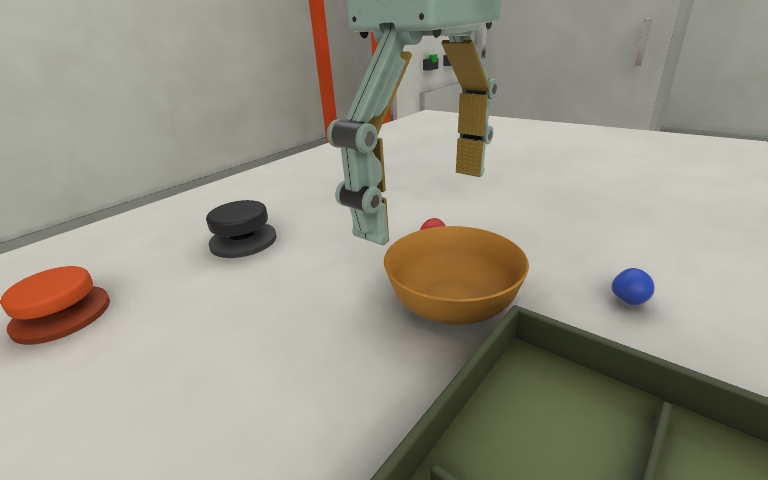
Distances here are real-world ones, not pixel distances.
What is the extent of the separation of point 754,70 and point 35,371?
13.337 ft

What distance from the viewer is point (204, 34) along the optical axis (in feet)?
8.415

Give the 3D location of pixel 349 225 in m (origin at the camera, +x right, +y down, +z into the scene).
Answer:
(-0.042, -0.018, 0.503)

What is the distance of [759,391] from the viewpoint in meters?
0.259

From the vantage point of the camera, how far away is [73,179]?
2233mm

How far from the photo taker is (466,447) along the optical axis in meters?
0.226

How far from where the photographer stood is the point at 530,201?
0.533m

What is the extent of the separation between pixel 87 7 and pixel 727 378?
2.823 meters

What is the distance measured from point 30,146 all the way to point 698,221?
2.701 m

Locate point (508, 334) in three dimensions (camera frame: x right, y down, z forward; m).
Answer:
(0.086, 0.065, 0.282)

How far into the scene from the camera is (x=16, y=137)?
2008mm

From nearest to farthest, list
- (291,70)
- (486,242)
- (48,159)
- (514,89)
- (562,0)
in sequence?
(486,242), (48,159), (562,0), (514,89), (291,70)

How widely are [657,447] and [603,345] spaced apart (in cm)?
6.3

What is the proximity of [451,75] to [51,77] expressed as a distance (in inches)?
86.35

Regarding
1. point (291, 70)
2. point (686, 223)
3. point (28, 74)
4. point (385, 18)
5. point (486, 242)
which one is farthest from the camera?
point (291, 70)

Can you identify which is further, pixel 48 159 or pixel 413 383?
pixel 48 159

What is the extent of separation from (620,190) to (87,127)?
102.70 inches

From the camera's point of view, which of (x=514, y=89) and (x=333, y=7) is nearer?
(x=514, y=89)

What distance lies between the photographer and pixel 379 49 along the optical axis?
1.015ft

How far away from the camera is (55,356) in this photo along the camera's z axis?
326 mm

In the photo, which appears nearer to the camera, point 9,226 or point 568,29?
point 9,226

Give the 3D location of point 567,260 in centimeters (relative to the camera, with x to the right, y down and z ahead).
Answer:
(18.2, 2.0, 40.5)

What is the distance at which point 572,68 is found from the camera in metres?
2.435
